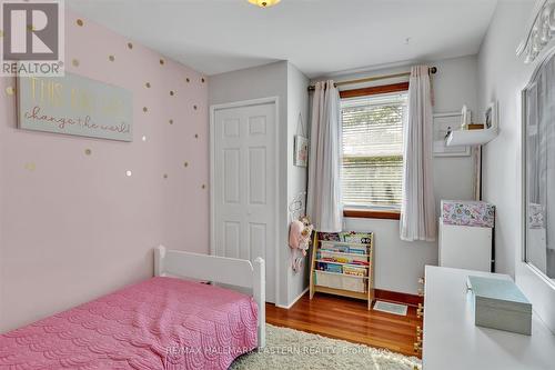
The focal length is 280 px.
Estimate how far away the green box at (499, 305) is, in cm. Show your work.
Edges: (473, 305), (532, 305)
True size ≈ 21.7 cm
Size in pixels = 532 - 473 = 59 px
Depth = focal length · true size / size in pixels = 280 · 21.7 / 59 = 103.0 cm
